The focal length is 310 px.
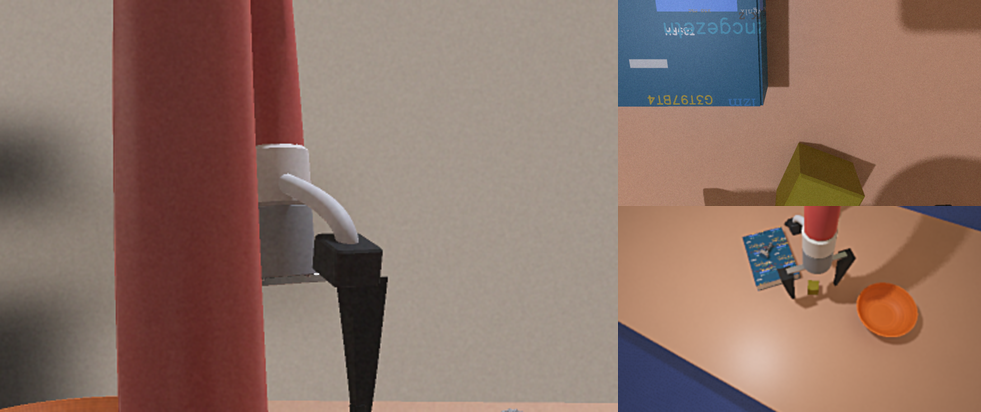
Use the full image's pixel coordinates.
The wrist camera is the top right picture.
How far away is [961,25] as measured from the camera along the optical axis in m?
0.13

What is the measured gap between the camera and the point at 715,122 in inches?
5.61

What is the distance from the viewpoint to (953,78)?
138 millimetres

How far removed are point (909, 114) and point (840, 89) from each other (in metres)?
0.04

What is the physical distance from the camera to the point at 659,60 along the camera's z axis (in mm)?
106

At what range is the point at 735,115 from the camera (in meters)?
0.14

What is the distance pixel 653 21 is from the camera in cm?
10.1

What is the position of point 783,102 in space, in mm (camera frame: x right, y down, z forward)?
(-7, 0, 140)

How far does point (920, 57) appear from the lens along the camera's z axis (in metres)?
0.14

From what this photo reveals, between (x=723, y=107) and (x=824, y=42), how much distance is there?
0.05 metres

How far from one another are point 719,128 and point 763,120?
0.02 metres

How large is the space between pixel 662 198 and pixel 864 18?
131mm

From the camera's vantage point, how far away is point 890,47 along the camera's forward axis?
0.13m

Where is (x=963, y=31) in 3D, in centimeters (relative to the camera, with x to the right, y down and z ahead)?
(7.0, -3.0, 13.2)
